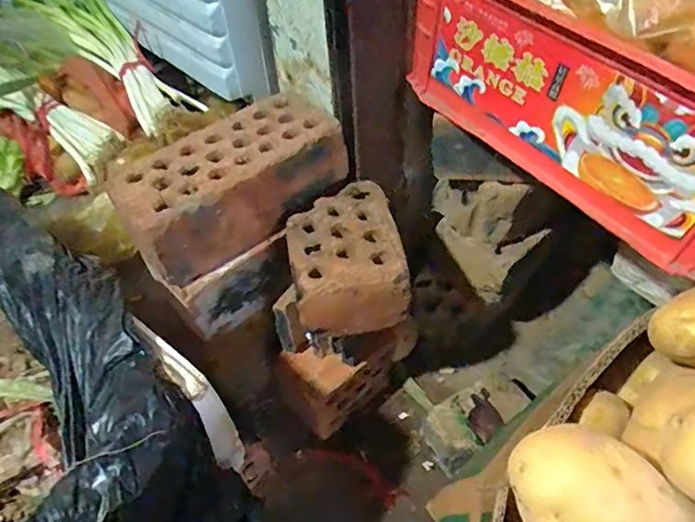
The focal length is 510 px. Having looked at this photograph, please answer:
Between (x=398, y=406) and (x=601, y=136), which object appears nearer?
(x=601, y=136)

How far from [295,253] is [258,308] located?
0.13 m

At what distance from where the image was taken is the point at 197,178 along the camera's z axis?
0.48 m

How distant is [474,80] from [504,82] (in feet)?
0.11

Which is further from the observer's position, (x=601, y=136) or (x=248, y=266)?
(x=248, y=266)

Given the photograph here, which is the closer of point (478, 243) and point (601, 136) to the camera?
point (601, 136)

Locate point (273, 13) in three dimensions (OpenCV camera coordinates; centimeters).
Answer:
(-9.4, -31.6, 65.2)

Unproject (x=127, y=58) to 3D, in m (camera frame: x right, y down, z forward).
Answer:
(-0.345, -0.317, 0.800)

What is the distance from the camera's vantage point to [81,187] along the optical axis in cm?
70.9

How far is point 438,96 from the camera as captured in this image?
511mm

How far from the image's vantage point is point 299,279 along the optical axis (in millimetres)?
465

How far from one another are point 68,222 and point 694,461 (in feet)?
2.19

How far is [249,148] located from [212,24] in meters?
0.27

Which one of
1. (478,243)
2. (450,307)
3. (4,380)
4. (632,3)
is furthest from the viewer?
(450,307)

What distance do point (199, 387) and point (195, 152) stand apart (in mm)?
254

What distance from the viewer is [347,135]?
21.41 inches

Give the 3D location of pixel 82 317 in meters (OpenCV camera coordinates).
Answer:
(-0.212, 0.045, 0.409)

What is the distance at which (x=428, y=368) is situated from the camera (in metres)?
0.69

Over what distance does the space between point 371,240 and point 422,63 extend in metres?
0.18

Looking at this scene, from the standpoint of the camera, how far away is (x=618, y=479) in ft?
0.86

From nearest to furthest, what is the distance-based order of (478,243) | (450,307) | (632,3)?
1. (632,3)
2. (478,243)
3. (450,307)

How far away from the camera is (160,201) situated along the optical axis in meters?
0.46

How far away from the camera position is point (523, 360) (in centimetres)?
71.7
